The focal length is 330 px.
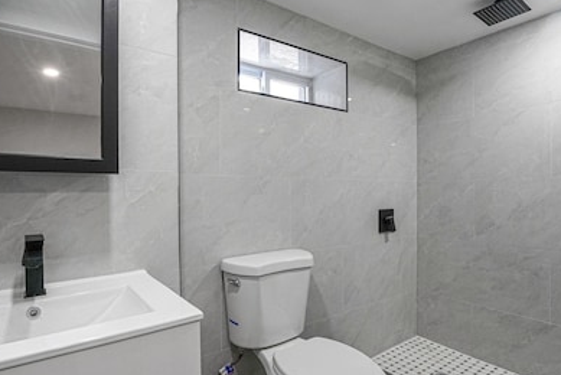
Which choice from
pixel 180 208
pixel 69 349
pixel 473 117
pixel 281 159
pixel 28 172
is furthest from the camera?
pixel 473 117

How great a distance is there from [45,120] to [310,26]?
1471mm

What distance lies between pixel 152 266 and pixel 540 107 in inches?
86.0

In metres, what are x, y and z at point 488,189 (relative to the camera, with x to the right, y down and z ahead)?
(1.30, 0.02, 2.09)

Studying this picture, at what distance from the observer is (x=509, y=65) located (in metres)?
2.04

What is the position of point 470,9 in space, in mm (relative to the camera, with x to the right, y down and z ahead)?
(1039, -964, 1871)

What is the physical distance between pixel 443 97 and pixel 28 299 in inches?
99.2

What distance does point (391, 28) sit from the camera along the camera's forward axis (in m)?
2.08

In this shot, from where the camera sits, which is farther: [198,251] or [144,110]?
[198,251]

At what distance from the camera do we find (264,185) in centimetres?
170

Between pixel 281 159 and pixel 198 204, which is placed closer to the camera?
pixel 198 204

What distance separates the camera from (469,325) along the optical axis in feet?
7.00

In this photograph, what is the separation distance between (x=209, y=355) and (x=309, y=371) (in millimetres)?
515

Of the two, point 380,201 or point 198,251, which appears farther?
point 380,201

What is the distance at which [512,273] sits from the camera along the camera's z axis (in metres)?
1.97

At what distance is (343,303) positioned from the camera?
79.1 inches

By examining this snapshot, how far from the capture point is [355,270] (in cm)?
208

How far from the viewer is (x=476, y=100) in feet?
7.11

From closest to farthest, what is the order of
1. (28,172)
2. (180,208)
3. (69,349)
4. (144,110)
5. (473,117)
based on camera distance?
(69,349), (28,172), (144,110), (180,208), (473,117)

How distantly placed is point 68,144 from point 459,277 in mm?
2327

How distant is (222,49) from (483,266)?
78.9 inches

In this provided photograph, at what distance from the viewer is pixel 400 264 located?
235cm

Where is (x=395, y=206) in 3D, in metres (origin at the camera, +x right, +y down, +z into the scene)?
(0.81, 0.15, 2.34)
